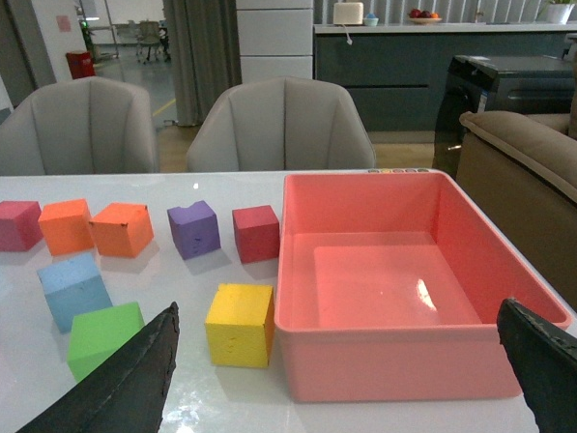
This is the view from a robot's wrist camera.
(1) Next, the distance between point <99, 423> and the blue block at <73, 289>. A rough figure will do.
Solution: About 43cm apart.
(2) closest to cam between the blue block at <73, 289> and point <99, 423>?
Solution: The nearer one is point <99, 423>.
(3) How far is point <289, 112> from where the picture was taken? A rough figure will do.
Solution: Depth: 105cm.
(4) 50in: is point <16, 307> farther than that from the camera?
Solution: nope
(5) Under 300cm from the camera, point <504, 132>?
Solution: yep
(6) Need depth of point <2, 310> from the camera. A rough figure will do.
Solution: Estimated at 49cm.
